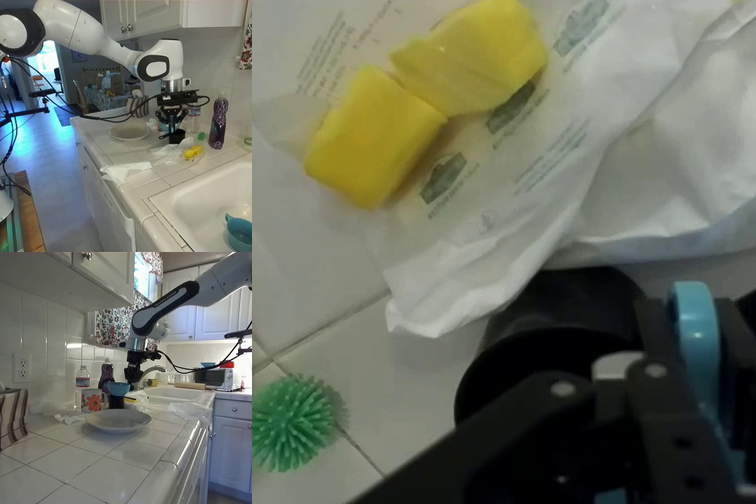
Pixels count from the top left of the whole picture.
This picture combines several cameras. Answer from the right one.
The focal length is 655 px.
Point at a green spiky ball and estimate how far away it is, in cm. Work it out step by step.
Location: (287, 422)
Endpoints: (258, 388), (318, 454)
Apparent size = sqrt((318 - 258)^2 + (454 - 388)^2) = 89 px
Physical size: about 3.8 cm
Depth = focal length * physical size / apparent size = 655 * 3.8 / 89 = 28.0 cm
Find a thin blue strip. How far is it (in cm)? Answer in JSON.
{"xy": [699, 331], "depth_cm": 15.2}
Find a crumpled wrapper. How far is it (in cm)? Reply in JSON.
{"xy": [619, 98], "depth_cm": 21.4}
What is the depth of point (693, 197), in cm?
22.9
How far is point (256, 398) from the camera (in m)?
0.280
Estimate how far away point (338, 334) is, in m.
0.287
